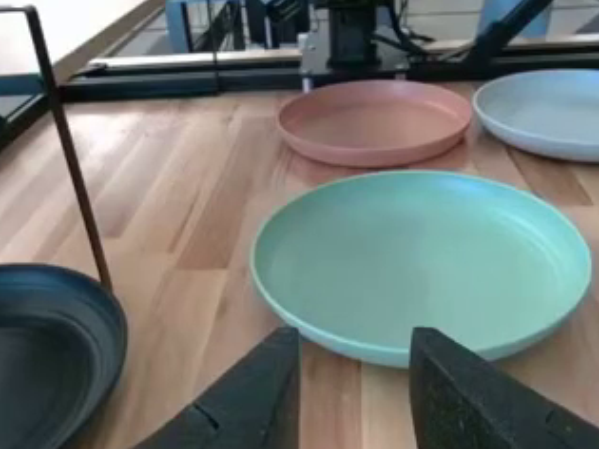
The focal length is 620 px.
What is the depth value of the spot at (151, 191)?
~0.535 m
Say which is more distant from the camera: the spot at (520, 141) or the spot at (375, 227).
the spot at (520, 141)
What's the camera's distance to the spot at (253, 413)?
~0.072 m
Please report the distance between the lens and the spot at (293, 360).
~0.090 m
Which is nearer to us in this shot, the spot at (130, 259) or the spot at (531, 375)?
the spot at (531, 375)
